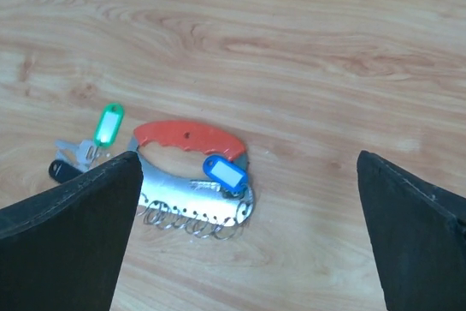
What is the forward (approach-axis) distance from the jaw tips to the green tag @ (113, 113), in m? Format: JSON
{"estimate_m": 0.165}
